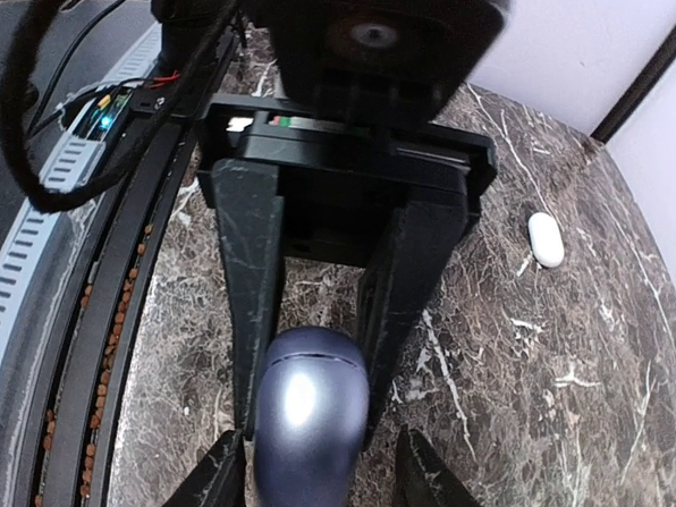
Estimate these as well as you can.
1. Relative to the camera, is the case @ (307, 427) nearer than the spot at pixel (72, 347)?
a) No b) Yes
b
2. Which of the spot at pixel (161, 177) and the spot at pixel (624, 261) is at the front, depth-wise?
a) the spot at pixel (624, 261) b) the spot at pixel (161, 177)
b
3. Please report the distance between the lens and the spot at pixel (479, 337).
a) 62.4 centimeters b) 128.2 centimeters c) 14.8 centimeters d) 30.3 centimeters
d
